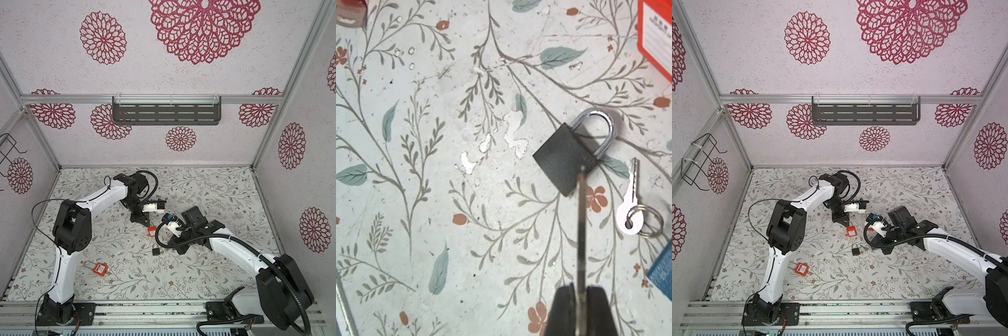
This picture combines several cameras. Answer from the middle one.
The straight-line distance between the black padlock at (x=565, y=158) and the point at (x=451, y=20) is 14 cm.
In this image, the depth of the black padlock at (x=565, y=158) is roughly 18 cm.
From the camera's viewpoint, the farther of the point at (x=655, y=333) and the point at (x=542, y=92) is the point at (x=542, y=92).
